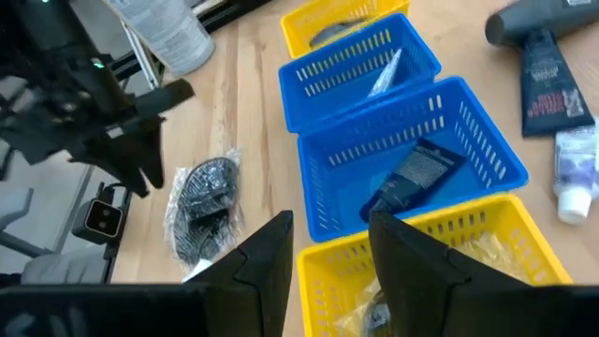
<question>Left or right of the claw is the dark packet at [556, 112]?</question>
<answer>right</answer>
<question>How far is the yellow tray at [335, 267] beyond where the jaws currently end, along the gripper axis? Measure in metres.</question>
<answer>approx. 0.098 metres</answer>
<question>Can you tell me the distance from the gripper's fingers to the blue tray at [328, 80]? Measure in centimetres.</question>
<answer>approx. 30.2 centimetres</answer>
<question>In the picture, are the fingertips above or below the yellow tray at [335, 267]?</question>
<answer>above</answer>
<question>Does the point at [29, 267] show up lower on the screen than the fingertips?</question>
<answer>yep</answer>
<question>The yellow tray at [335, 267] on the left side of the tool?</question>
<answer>nope</answer>
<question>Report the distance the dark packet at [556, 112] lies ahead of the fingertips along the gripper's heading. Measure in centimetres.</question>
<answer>approx. 15.5 centimetres</answer>
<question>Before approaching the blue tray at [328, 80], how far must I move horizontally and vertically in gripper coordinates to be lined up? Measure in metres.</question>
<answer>right: 0.023 metres / up: 0.028 metres</answer>
